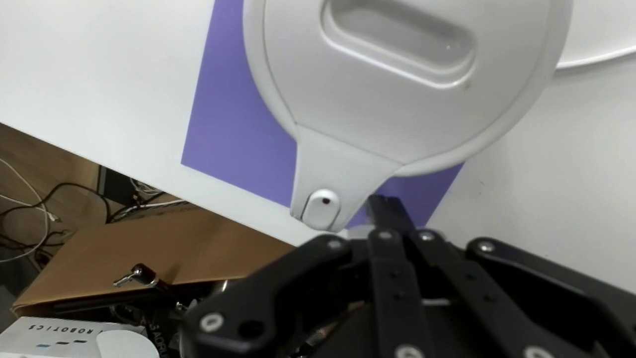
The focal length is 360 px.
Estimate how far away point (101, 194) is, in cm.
129.6
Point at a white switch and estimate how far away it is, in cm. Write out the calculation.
Pixel: (321, 210)
Endpoints: (307, 202), (336, 216)
Span in pixels = sqrt((336 - 307)**2 + (216 - 202)**2) = 32 px
Physical span ~ 1.7 cm
Distance = focal length * physical span / span in pixels = 360 * 1.7 / 32 = 19.1 cm
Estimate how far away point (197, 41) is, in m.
0.33
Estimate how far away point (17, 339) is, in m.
0.84
